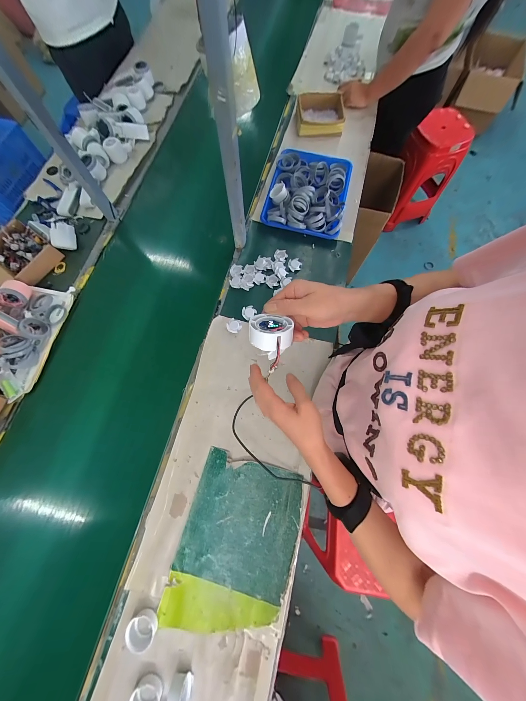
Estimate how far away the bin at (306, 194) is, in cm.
74.8
